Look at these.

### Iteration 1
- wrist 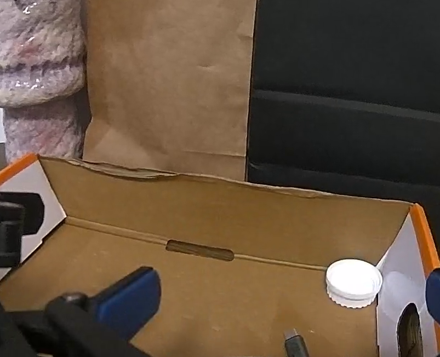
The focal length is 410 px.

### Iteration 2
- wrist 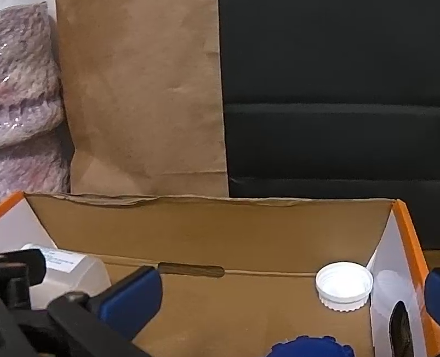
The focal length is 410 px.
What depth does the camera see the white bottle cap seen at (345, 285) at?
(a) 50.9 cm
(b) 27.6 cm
b
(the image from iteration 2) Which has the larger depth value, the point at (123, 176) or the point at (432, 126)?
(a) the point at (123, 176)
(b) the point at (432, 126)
a
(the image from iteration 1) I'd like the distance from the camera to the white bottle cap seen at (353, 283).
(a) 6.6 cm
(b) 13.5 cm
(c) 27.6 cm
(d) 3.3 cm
c
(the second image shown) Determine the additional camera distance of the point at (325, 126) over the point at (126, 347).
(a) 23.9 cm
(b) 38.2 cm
a
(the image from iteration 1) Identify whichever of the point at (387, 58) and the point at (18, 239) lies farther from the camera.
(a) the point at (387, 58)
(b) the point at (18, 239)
a
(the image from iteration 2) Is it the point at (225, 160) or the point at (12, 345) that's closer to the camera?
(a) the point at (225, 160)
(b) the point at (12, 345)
b
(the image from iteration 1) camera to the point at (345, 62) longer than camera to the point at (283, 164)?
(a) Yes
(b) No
b
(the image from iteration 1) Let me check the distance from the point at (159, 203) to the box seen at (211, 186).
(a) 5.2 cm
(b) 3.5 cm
a
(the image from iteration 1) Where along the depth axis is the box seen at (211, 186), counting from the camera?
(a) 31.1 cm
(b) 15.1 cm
a
